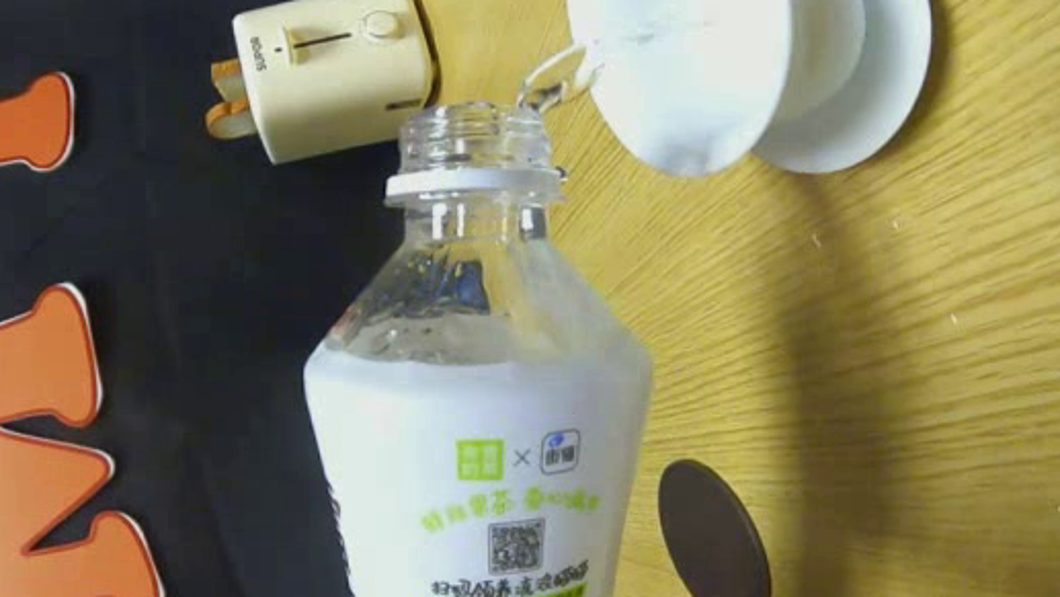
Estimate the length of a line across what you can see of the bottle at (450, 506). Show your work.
Actual size ~ 4.7 cm
Endpoints: (339, 525), (634, 475)
Size in pixels = sqrt((634 - 339)**2 + (525 - 475)**2) = 299 px
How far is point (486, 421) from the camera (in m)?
0.09
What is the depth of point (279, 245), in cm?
61.3
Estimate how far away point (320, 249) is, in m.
0.62
